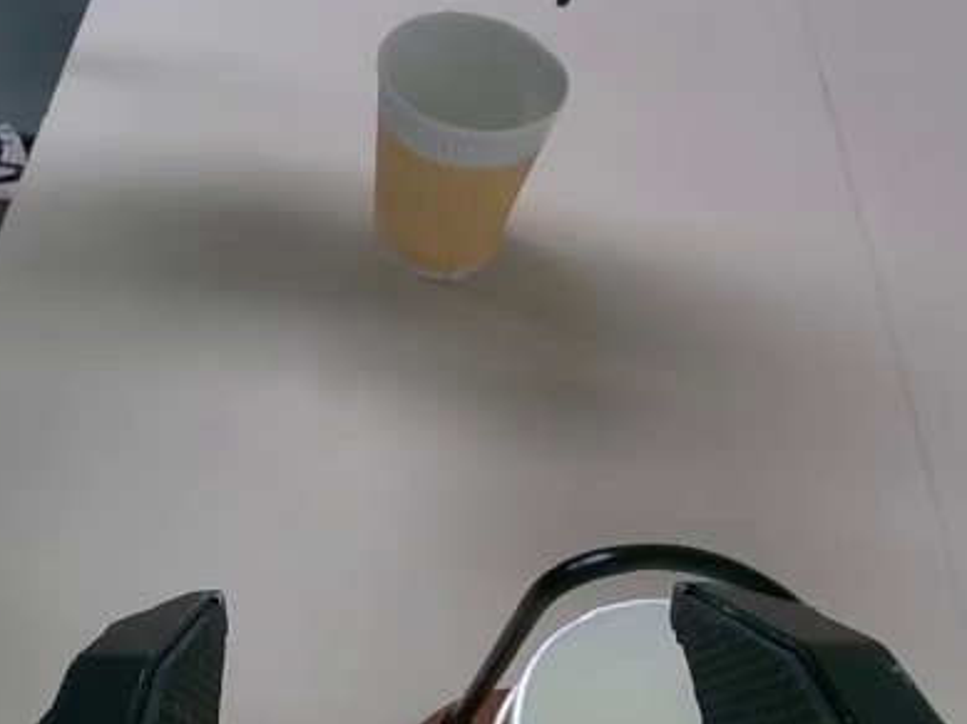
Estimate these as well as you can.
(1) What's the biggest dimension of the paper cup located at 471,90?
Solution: 99 millimeters.
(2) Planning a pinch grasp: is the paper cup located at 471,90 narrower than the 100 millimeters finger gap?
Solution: Yes.
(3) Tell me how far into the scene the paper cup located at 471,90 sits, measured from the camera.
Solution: 399 millimeters.
